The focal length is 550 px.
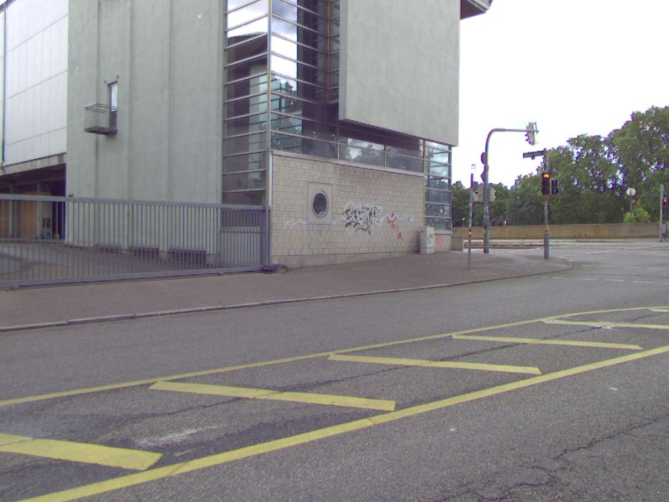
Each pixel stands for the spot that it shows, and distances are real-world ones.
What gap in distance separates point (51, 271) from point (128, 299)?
5.04 meters

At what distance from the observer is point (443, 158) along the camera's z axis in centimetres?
2602

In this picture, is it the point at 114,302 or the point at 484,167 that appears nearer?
the point at 114,302

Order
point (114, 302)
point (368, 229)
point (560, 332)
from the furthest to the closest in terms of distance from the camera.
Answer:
1. point (368, 229)
2. point (114, 302)
3. point (560, 332)

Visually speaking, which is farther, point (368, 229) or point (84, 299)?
point (368, 229)

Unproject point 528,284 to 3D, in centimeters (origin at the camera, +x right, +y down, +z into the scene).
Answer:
(433, 70, 1306)

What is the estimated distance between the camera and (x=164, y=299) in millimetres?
10439

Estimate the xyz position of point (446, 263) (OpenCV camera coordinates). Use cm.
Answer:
(357, 38, 1835)

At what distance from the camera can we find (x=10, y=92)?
34528 millimetres

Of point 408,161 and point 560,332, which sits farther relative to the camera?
point 408,161

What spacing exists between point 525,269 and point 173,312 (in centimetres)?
1171

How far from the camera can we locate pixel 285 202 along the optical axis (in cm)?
1809

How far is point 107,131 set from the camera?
2347 cm

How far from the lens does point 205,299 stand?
34.5ft

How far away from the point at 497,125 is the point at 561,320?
21.3 meters

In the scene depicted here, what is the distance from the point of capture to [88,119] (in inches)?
960

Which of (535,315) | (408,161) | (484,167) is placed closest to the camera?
(535,315)

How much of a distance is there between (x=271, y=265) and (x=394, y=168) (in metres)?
8.56

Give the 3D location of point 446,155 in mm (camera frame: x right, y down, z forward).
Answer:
(5561, -4614, 28198)

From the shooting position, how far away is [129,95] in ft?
72.8

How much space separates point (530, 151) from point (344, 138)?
716 centimetres

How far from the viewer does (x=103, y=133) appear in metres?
23.7

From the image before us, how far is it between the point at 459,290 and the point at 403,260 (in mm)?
7052
